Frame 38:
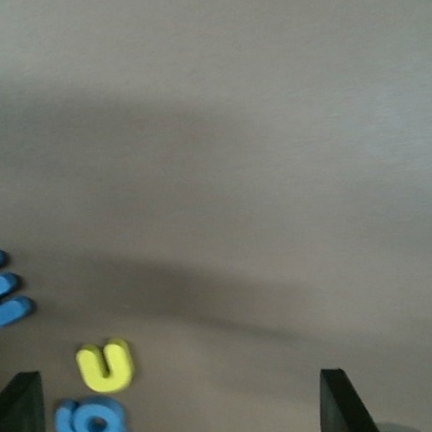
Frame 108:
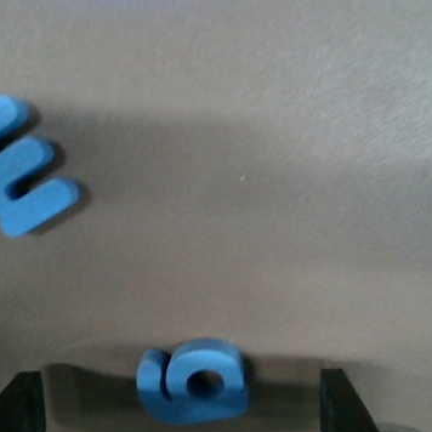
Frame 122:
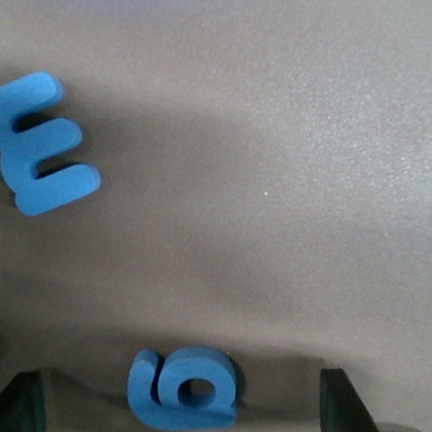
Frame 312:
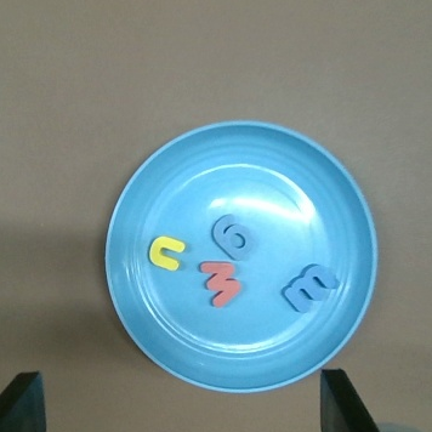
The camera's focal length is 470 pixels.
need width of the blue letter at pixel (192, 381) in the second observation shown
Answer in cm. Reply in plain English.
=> 3 cm
